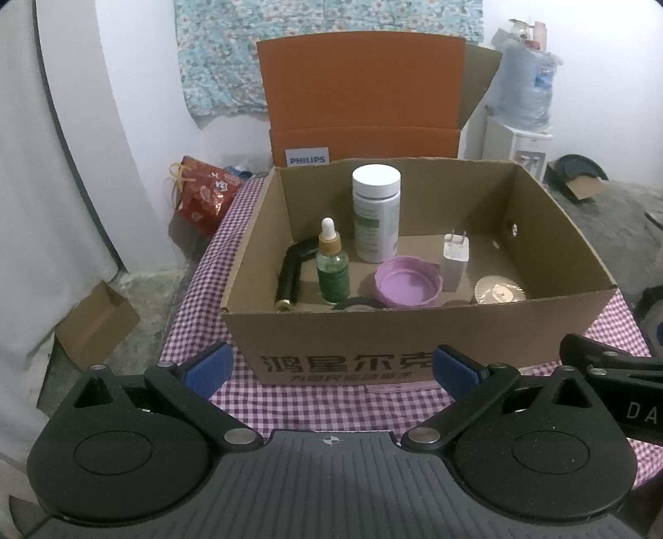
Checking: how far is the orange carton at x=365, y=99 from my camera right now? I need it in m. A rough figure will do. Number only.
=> 0.52
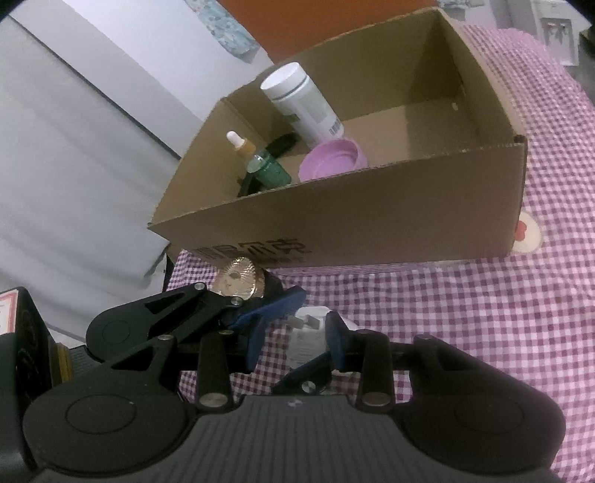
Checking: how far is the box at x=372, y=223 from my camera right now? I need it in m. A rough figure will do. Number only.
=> 0.16
